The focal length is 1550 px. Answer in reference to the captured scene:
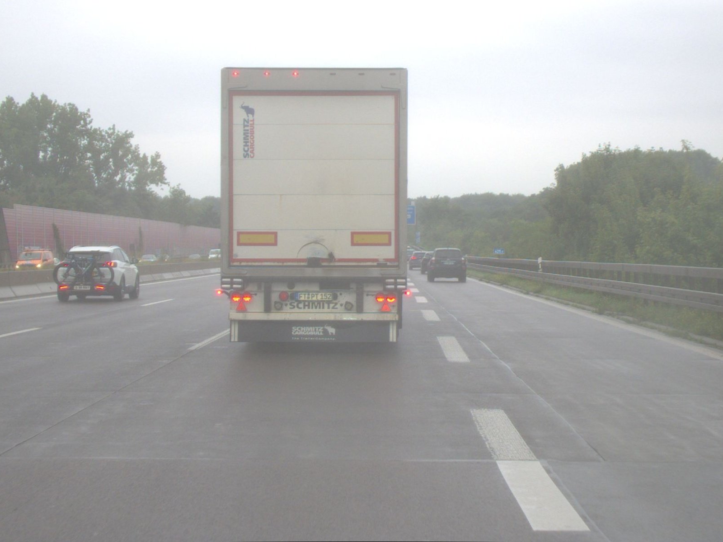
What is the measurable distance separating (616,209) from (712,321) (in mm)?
46181

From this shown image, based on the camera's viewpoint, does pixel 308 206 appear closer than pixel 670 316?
Yes

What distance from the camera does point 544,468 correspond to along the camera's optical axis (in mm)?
10674

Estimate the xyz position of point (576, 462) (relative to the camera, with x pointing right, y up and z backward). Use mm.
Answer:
(1513, -1336, -10901)

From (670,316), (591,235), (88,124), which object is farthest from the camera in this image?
(591,235)

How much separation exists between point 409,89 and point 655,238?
133 ft

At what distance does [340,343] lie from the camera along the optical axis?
20.5 meters

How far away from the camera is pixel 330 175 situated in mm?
20512

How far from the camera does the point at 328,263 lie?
20340 millimetres

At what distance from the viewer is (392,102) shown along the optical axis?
20476 mm

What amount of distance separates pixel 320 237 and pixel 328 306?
2.96 feet

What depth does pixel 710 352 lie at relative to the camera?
22.2 m

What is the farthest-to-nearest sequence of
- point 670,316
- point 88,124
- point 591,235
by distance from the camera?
1. point 591,235
2. point 670,316
3. point 88,124

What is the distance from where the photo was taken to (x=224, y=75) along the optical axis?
2038cm

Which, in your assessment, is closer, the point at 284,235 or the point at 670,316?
the point at 284,235

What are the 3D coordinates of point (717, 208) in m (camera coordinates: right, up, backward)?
(13.51, 2.35, -58.78)

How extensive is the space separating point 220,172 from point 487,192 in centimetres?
353

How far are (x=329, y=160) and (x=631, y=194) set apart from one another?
53.1 metres

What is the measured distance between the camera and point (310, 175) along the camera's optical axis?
20.5 metres

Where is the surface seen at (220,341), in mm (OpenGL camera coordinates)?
(-2196, -1094, -24133)

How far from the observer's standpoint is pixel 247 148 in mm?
20512

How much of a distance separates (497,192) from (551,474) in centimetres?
1025
